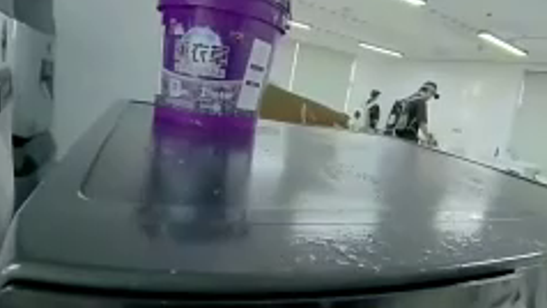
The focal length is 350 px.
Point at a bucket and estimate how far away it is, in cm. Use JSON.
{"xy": [224, 28], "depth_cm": 36.5}
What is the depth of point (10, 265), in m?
0.076
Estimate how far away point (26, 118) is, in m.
0.787
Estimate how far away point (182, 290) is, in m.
0.104
